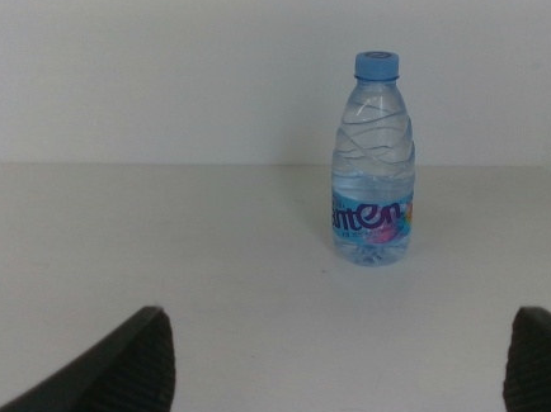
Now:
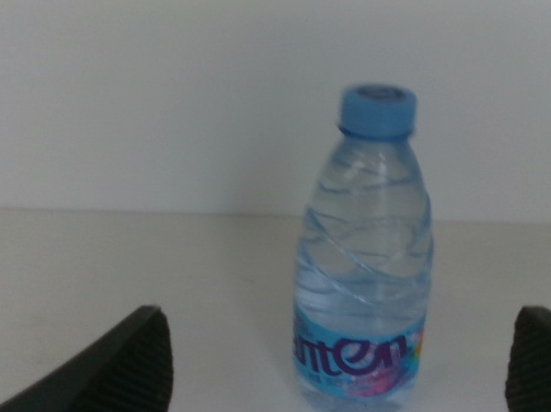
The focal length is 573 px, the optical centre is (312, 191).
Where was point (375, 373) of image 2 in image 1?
[381, 227]
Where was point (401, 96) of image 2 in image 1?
[390, 56]
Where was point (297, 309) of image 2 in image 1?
[334, 193]
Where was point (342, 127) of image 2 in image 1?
[356, 75]
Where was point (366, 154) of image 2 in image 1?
[371, 90]
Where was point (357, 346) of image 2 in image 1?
[370, 208]
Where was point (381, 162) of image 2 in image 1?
[380, 95]
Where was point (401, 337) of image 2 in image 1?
[396, 204]
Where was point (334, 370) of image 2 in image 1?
[357, 226]
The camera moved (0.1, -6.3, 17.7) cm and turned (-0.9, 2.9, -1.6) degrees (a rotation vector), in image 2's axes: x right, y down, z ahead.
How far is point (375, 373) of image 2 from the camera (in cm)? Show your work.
Match in image 1: (381, 227)
Lens distortion: small
Without the rotation = (381, 227) rotated by (0.9, -2.9, 1.6) degrees = (351, 219)
Shift in y = 219 - 373 = -154 px
Pixels from centre = 219 - 191 = 28 px
Depth = (focal length × move down - pixels from centre × move ahead) / shift = (573 × (-6.3) - 28 × 17.7) / (-154) = (-3609.9 - 495.6) / (-154) = -4105.5 / (-154) = 26.7 cm
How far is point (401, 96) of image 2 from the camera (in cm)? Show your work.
Match in image 1: (390, 56)
Lens distortion: small
Without the rotation = (390, 56) rotated by (0.9, -2.9, 1.6) degrees = (365, 49)
Shift in y = 49 - 96 = -47 px
Pixels from centre = 49 - 191 = -142 px
Depth = (focal length × move down - pixels from centre × move ahead) / shift = (573 × (-6.3) - (-142) × 17.7) / (-47) = (-3609.9 - (-2513.4)) / (-47) = -1096.5 / (-47) = 23.3 cm
